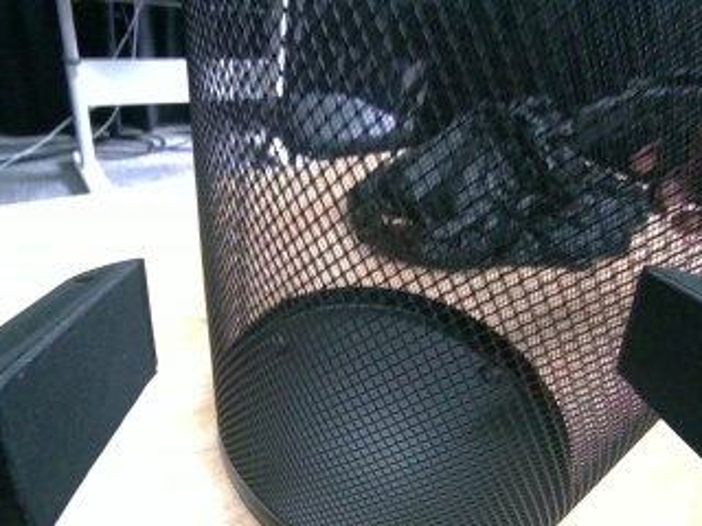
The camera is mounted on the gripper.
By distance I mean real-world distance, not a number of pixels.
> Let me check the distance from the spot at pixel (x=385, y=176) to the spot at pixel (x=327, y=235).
2.1 centimeters
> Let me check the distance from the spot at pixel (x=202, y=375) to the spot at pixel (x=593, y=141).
23.6 centimeters
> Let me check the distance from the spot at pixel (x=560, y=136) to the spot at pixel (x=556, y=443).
9.1 centimeters
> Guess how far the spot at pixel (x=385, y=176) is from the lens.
11.0 centimeters
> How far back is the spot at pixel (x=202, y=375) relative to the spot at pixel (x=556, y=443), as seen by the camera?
13.0 centimeters
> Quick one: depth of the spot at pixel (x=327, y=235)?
11.9 centimeters
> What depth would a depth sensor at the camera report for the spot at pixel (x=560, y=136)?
10.2 centimeters
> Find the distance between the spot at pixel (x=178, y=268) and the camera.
35.2 centimeters
